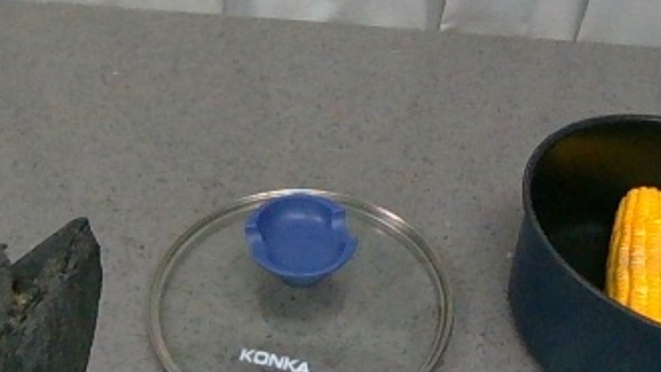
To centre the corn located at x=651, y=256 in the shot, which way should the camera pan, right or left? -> right
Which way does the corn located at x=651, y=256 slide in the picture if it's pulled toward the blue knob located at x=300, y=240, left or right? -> left
